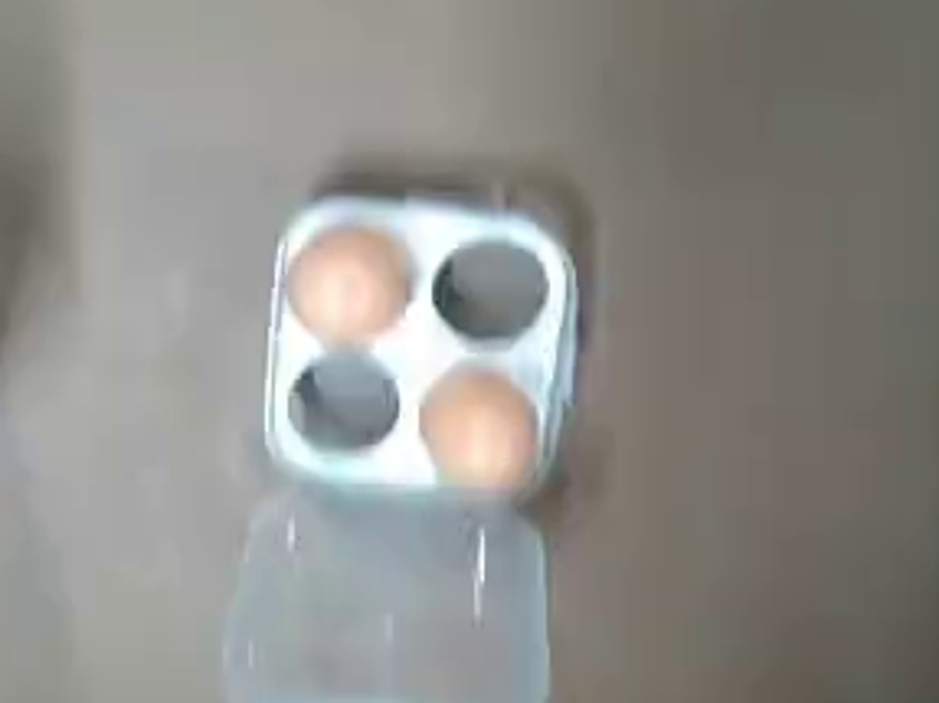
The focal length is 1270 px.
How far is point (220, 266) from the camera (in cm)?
47.3
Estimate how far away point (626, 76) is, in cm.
44.7
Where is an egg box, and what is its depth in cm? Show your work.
Pixel: (423, 338)
Edge pixels: (271, 339), (575, 353)
Apparent size = √((575 - 271)² + (353 - 339)²) = 304 px
Actual size ≈ 10.8 cm
Depth = focal length · actual size / apparent size = 1270 · 10.8 / 304 = 45.1 cm
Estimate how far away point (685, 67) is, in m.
0.445
